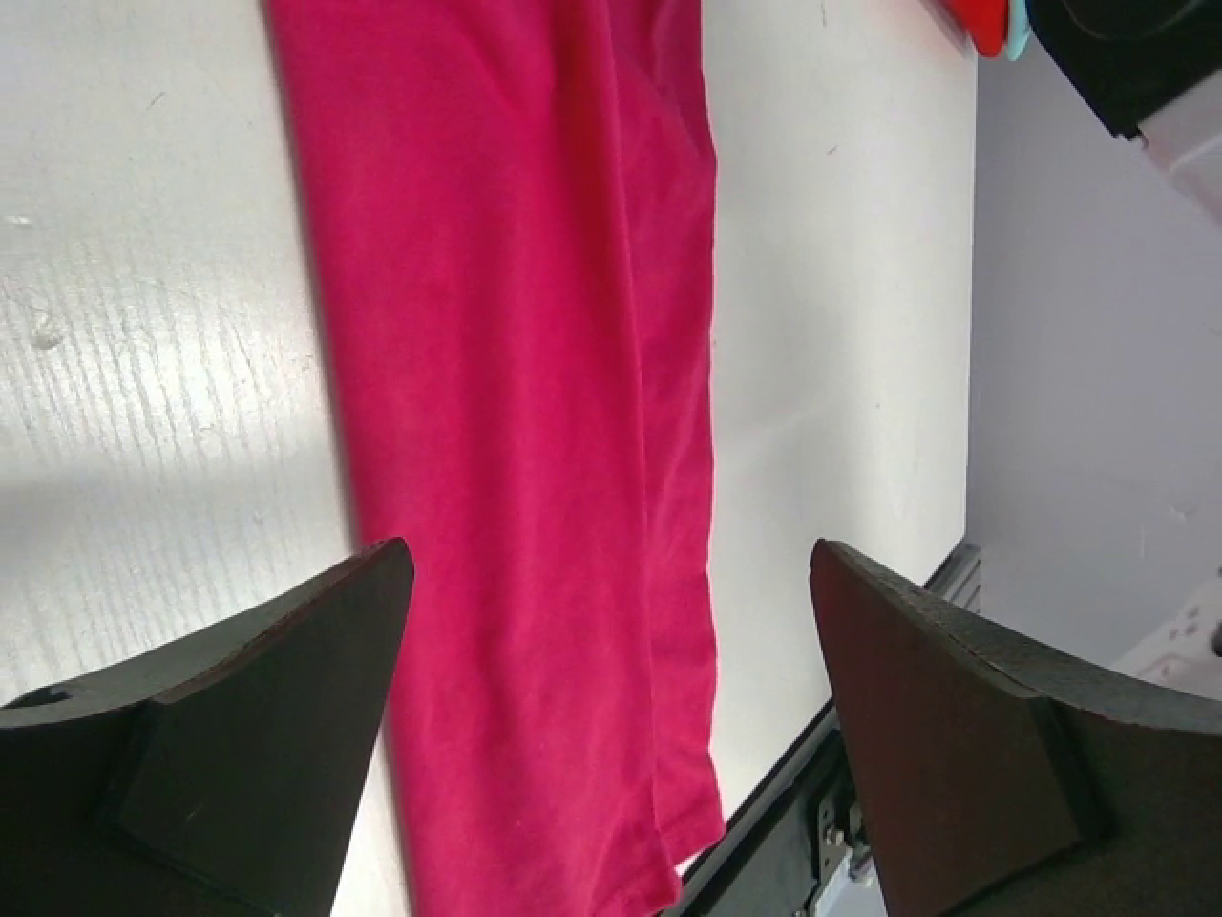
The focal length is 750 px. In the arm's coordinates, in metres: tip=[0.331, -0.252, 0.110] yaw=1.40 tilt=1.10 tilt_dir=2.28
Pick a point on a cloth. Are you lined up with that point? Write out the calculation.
Cloth: pixel (506, 157)
Spot straight below the gripper: (330, 515)
Gap right in the image ≈ 0.061 m
Gap up in the image ≈ 0.108 m
Image right, in the arm's axes = (cos(yaw), sin(yaw)) = (cos(1.40), sin(1.40)) = (0.170, 0.985)
Image up, in the arm's axes = (-sin(yaw), cos(yaw)) = (-0.985, 0.170)
Move = gap right · image right + gap up · image up = 0.061 · (0.170, 0.985) + 0.108 · (-0.985, 0.170) = (-0.096, 0.078) m
Goal = tip + move = (0.331, -0.252) + (-0.096, 0.078) = (0.235, -0.174) m
Distance to move = √((-0.096)² + 0.078²) = 0.124 m
Lined up (within 0.02 m)? 0.124 ≥ 0.02, so no
